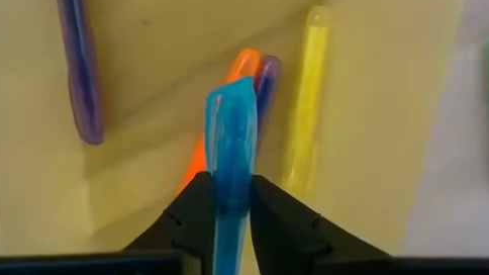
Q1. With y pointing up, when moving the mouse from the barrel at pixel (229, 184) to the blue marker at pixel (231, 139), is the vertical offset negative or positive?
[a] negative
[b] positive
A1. [b]

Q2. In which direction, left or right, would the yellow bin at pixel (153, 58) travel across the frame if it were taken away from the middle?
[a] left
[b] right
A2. [a]

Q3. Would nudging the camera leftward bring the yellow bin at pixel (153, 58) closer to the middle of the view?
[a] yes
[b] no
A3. [a]

